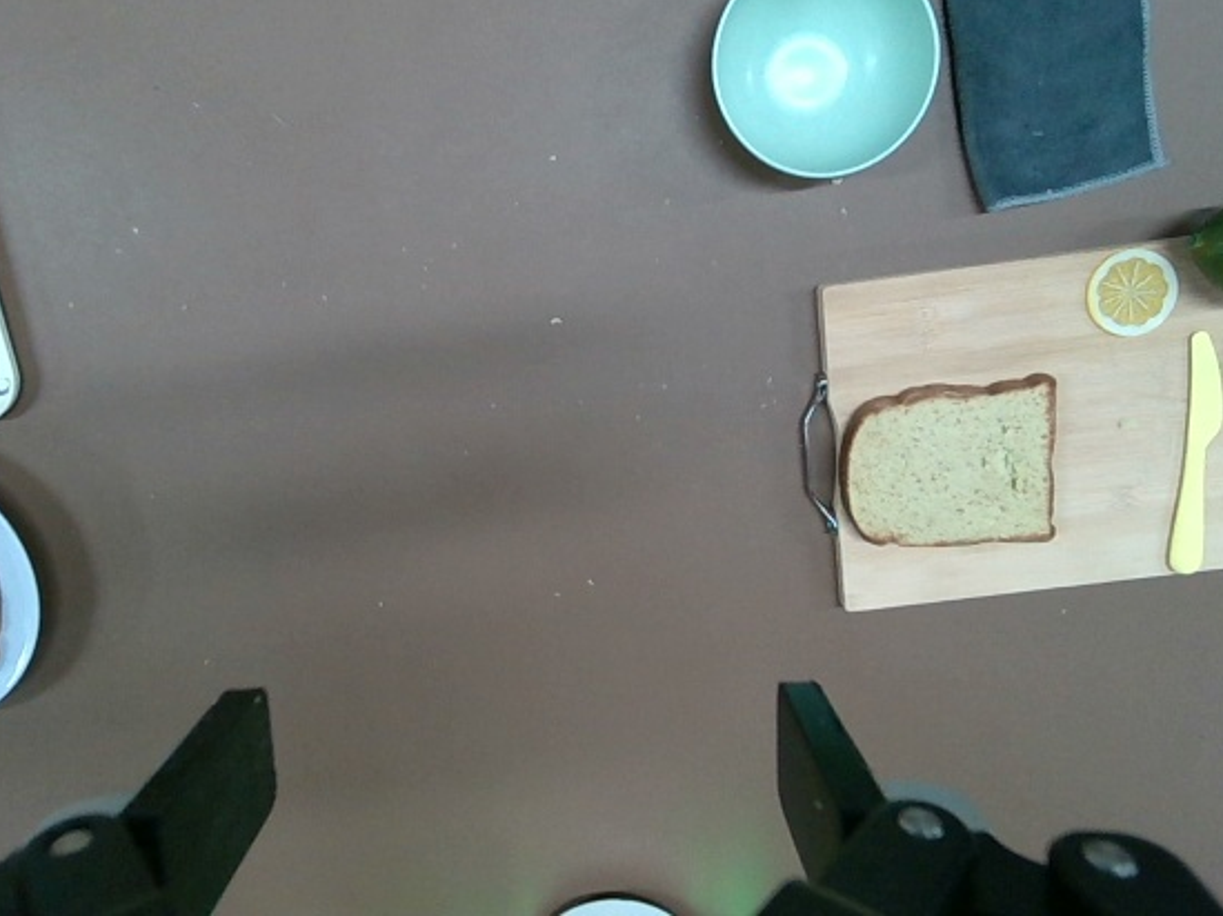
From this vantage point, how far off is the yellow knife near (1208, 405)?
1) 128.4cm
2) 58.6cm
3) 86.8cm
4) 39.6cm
2)
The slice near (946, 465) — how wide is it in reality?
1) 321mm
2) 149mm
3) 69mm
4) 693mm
2)
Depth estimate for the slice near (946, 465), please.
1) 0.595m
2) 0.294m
1)
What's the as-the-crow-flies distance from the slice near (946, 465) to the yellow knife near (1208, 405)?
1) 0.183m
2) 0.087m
1)
